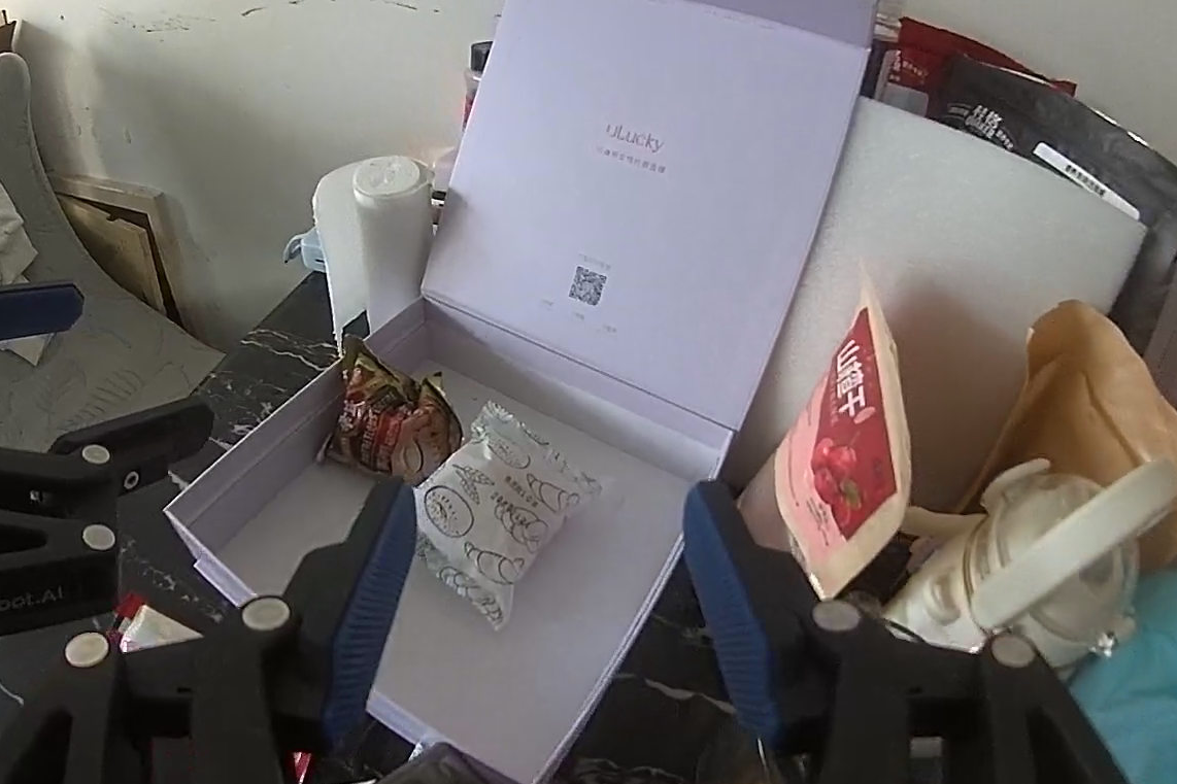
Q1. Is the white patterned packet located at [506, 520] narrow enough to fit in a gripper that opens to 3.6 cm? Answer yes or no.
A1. no

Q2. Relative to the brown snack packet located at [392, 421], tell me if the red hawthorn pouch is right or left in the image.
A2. right

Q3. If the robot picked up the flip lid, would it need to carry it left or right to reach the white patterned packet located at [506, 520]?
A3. left

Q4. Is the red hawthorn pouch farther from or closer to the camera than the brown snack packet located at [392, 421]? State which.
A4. closer

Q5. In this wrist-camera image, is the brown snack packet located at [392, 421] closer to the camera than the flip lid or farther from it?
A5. farther

